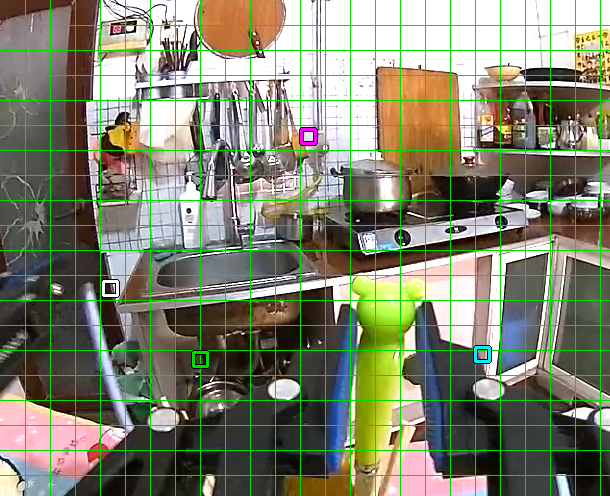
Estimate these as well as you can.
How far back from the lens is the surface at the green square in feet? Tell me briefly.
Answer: It's 5.6 feet away.
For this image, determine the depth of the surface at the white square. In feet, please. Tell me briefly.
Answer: The camera is 5.0 feet from the surface at the white square.
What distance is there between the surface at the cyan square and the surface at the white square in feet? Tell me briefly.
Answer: Roughly 5.0 feet.
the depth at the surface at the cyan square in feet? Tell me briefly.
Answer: Around 4.6 feet.
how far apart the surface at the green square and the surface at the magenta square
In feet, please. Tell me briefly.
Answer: Around 3.5 feet.
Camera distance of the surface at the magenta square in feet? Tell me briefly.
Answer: That's 5.2 feet.
